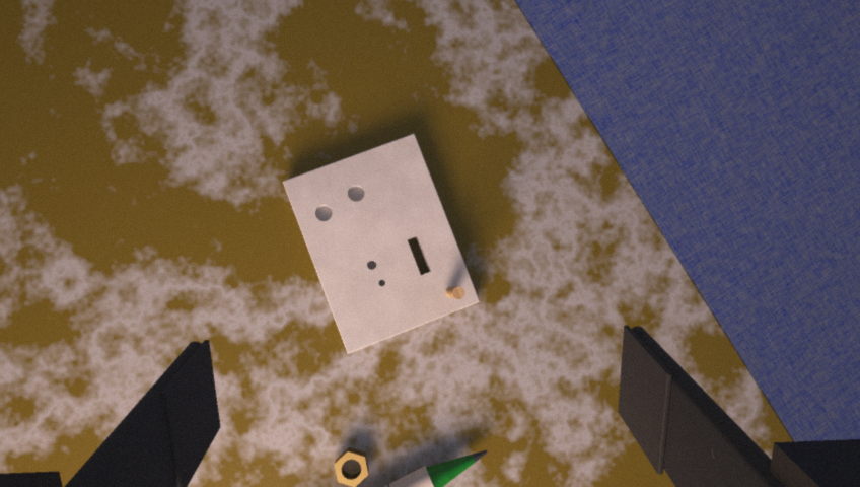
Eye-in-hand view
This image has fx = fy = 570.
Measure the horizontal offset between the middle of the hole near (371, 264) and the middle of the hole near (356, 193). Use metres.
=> 0.047 m
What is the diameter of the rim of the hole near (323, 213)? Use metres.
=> 0.010 m
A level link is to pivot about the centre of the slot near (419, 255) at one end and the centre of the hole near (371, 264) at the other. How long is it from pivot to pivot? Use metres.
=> 0.031 m
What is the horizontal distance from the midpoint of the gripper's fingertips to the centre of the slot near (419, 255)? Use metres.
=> 0.040 m
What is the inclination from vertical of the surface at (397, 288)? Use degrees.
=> 90 deg
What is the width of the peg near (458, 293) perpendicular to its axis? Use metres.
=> 0.007 m
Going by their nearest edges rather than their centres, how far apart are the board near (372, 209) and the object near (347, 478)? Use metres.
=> 0.060 m
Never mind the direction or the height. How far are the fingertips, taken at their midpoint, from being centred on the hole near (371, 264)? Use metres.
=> 0.037 m
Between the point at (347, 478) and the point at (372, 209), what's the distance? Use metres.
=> 0.168 m
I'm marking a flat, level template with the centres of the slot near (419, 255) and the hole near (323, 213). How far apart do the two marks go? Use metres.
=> 0.066 m
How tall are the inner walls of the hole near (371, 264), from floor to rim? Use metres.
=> 0.007 m
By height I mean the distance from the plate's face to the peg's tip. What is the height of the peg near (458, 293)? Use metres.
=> 0.040 m
